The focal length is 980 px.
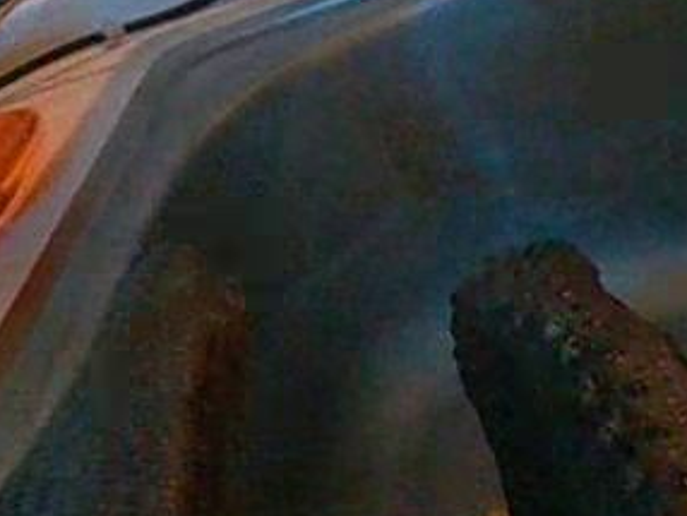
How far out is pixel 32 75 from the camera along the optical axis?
1.708 ft

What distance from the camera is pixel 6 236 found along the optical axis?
1.165ft

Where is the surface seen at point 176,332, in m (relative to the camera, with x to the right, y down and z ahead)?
(-0.014, 0.006, 0.081)

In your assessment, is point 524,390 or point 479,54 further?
point 479,54

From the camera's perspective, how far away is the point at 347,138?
41.8cm

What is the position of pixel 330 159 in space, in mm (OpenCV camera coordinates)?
(-6, -43, 416)

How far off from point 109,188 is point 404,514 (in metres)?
0.169

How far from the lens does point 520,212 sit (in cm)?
44.6

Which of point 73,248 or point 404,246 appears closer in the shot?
point 73,248

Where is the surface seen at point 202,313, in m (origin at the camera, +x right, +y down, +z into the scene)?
(-0.013, 0.005, 0.087)

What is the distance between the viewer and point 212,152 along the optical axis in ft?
1.246

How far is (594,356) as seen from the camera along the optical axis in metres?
0.078

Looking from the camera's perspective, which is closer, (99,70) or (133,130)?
(133,130)

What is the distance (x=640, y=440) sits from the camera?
70 millimetres

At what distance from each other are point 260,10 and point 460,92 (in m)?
0.111

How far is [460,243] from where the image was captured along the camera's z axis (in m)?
0.447

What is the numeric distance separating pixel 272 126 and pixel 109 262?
12.2 cm

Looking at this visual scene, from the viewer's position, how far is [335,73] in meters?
0.414

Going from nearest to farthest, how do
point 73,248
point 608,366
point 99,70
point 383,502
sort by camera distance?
point 608,366
point 73,248
point 383,502
point 99,70

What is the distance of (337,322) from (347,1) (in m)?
0.145

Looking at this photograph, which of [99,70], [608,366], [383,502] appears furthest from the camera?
[99,70]

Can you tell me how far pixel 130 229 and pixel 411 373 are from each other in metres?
0.163

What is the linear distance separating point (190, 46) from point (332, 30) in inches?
3.00
